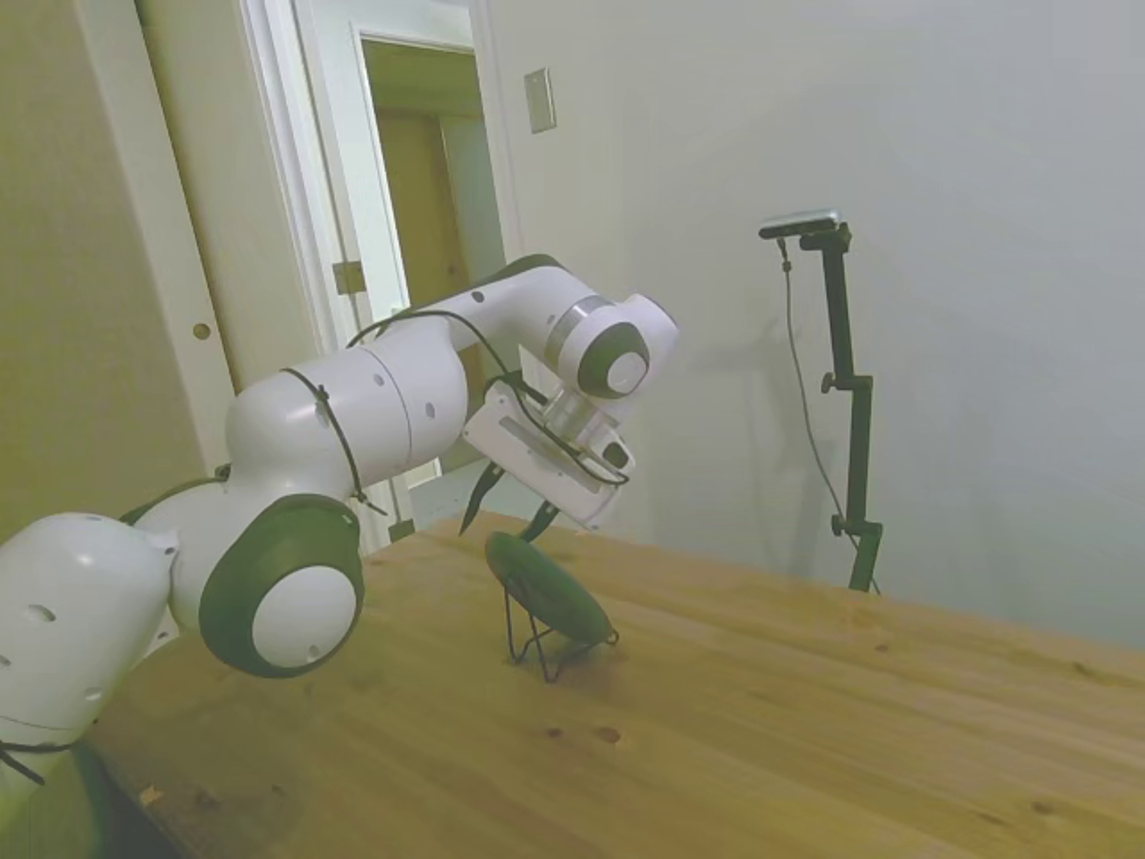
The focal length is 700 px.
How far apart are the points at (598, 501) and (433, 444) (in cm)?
31.3
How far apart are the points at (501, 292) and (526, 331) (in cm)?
4.7
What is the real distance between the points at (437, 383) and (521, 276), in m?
0.231
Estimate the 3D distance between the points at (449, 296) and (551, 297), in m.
0.105
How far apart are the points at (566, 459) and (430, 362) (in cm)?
30.0
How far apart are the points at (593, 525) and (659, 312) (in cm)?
25.8
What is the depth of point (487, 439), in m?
0.815
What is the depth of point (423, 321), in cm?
61.5
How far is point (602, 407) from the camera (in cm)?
78.5
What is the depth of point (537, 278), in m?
0.733
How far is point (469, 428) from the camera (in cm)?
81.4
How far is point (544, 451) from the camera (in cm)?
82.0
